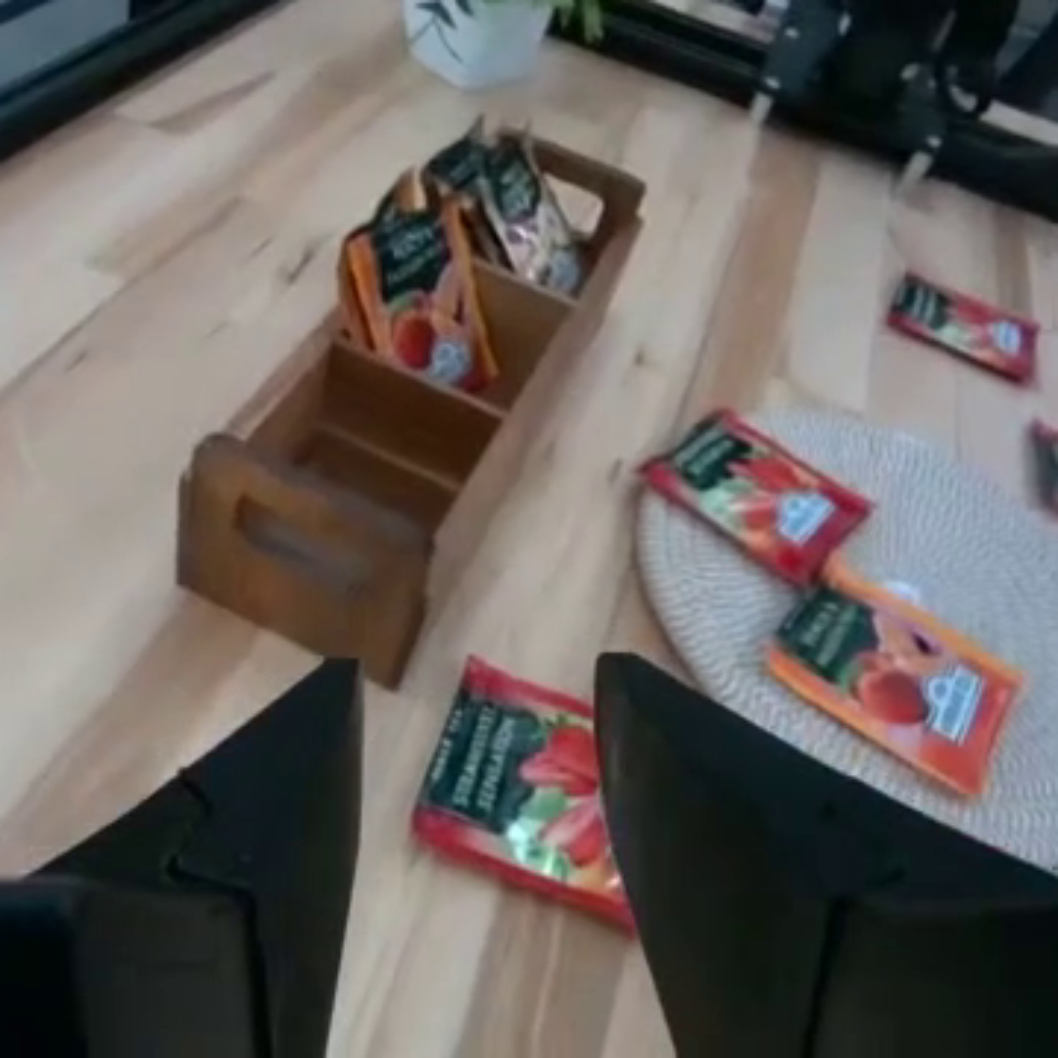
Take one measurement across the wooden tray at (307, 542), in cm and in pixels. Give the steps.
Actual size ~ 7.8 cm
Opposite edges: (319, 332), (527, 448)
Size in the image = sqrt((527 - 319)**2 + (448 - 332)**2) = 238 px
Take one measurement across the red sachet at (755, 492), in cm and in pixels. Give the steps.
Actual size ~ 6.8 cm
Opposite edges: (681, 442), (835, 545)
Size in the image = sqrt((835 - 681)**2 + (545 - 442)**2) = 185 px
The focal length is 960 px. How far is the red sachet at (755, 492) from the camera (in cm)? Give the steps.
Distance from the camera = focal length * actual size / size in the image = 960 * 6.8 / 185 = 35.3 cm
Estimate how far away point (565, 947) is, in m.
0.247
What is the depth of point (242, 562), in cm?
28.0
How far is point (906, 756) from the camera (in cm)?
29.4
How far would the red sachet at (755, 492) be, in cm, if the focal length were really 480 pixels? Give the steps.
Distance from the camera = focal length * actual size / size in the image = 480 * 6.8 / 185 = 17.6 cm
